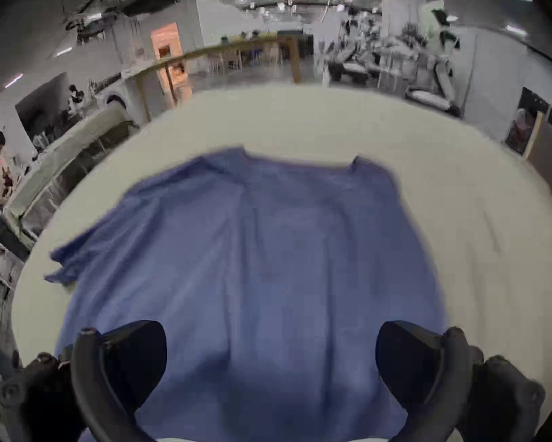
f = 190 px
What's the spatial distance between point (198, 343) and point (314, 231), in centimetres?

13.4 cm.

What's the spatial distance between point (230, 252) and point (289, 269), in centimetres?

6.7 cm.

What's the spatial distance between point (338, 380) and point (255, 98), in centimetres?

72.0 cm.

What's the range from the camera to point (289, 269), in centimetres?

14.9 cm.

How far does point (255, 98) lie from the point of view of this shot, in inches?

22.6 in.

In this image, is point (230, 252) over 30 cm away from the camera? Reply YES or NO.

NO.

